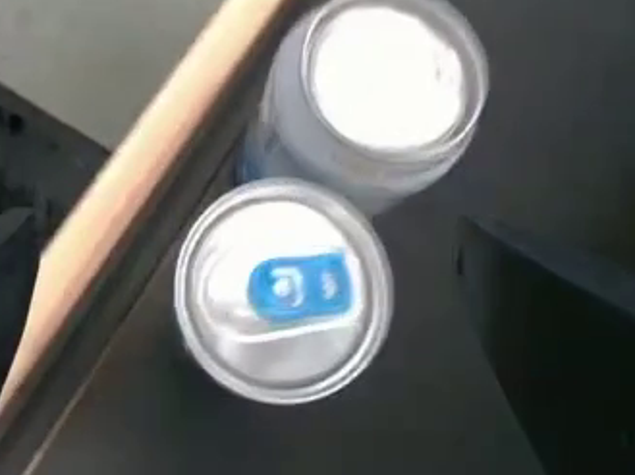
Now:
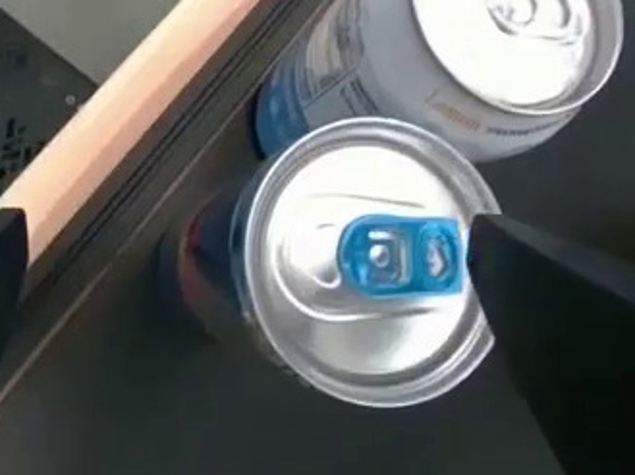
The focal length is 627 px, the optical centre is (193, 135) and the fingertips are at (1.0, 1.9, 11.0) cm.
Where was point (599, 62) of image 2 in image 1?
[472, 102]
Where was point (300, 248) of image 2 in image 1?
[219, 289]
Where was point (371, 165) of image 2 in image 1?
[271, 219]
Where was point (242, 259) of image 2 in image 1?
[178, 302]
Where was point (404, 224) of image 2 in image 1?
[299, 262]
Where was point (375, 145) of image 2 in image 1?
[277, 202]
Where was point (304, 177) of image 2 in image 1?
[221, 233]
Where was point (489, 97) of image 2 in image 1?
[377, 150]
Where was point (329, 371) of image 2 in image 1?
[255, 382]
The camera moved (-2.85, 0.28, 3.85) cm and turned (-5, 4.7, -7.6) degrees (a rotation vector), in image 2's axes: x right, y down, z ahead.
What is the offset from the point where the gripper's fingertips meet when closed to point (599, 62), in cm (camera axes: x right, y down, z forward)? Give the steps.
In image 1: (472, 102)
Lens distortion: small
Corrected for the turn = (472, 102) rotated by (5, -4.7, 7.6) degrees = (419, 82)
Shift in x = 419 − 599 = -180 px
Pixels from centre = 419 − 193 = 226 px
Depth = (focal length × move right − pixels from centre × move ahead) ÷ shift = (627 × (-2.85) − 226 × 3.85) ÷ (-180) = (-1786.95 − 870.1) ÷ (-180) = -2657.05 ÷ (-180) = 14.8 cm
Right of the camera = (x − centre x) × depth ÷ focal length = (599 − 193) × 14.8 ÷ 627 = 9.6 cm
Down from the camera = (y − centre y) × depth ÷ focal length = (62 − 135) × 14.8 ÷ 627 = -1.7 cm
From the fingertips = (right, down, depth) − fingertips = (9.6, -1.7, 14.8) − (1.0, 1.9, 11.0) = (8.6, -3.6, 3.8) cm
Between the fingers? no
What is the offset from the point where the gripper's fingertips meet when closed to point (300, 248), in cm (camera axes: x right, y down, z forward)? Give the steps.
In image 1: (219, 289)
Lens distortion: small
Corrected for the turn = (219, 289) rotated by (5, -4.7, 7.6) degrees = (151, 231)
Shift in x = 151 − 300 = -149 px
Pixels from centre = 151 − 193 = -42 px
Depth = (focal length × move right − pixels from centre × move ahead) ÷ shift = (627 × (-2.85) − (-42) × 3.85) ÷ (-149) = (-1786.95 − (-161.7)) ÷ (-149) = -1625.25 ÷ (-149) = 10.9 cm
Right of the camera = (x − centre x) × depth ÷ focal length = (300 − 193) × 10.9 ÷ 627 = 1.9 cm
Down from the camera = (y − centre y) × depth ÷ focal length = (248 − 135) × 10.9 ÷ 627 = 2.0 cm
From the fingertips = (right, down, depth) − fingertips = (1.9, 2.0, 10.9) − (1.0, 1.9, 11.0) = (0.9, 0.1, -0.1) cm
Between the fingers? yes
